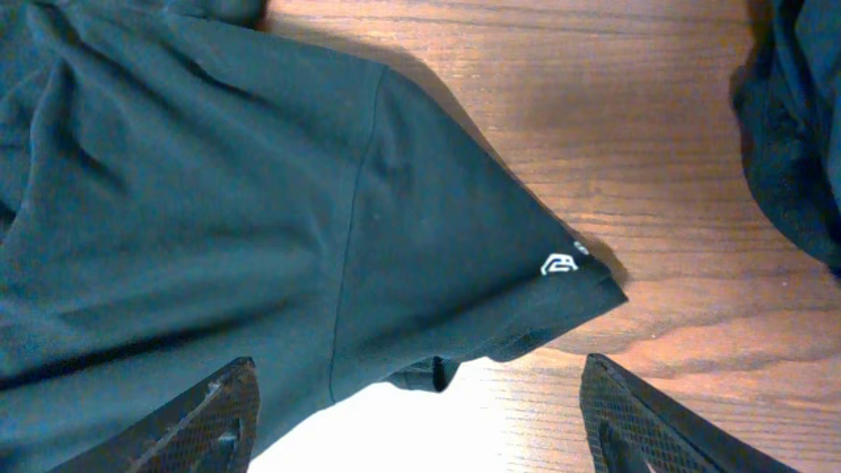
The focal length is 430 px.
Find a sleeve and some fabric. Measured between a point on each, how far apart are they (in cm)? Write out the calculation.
Sleeve: pixel (475, 280), depth ≈ 23.4 cm
Fabric: pixel (790, 92), depth ≈ 19.1 cm
Gap in the image plane ≈ 16.4 cm
Depth gap = 23.4 − 19.1 = 4.3 cm
Total distance = √(gap in the image plane² + depth gap²) = √(16.4² + 4.3²) = 17.0 cm
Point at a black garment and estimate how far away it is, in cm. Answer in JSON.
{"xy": [260, 212], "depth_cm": 25.8}
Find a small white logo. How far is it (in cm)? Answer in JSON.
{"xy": [559, 263], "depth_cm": 22.9}
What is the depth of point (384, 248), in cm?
24.5
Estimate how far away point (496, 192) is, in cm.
23.6
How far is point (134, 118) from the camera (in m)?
0.273
